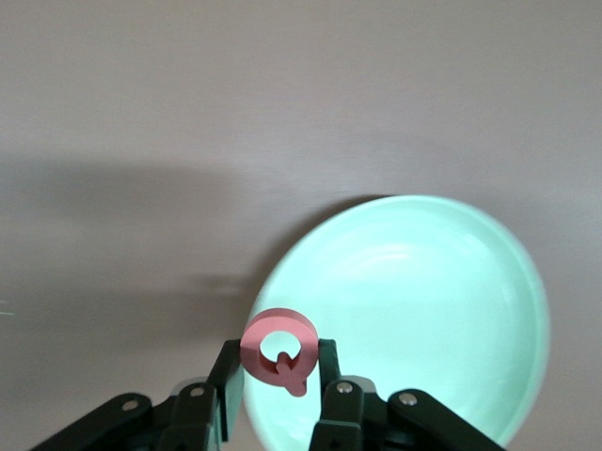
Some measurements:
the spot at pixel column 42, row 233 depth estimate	20 centimeters.
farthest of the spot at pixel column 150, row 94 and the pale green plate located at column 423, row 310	The pale green plate located at column 423, row 310.
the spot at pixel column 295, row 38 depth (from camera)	22 centimeters.
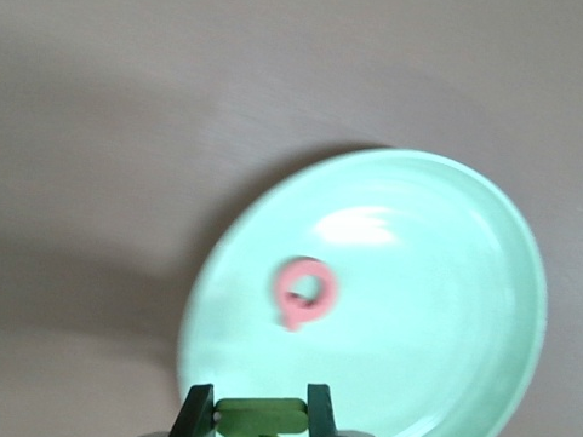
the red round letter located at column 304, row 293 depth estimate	23 centimeters.
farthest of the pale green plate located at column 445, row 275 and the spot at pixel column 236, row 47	The pale green plate located at column 445, row 275.
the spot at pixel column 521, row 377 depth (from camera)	26 centimeters.
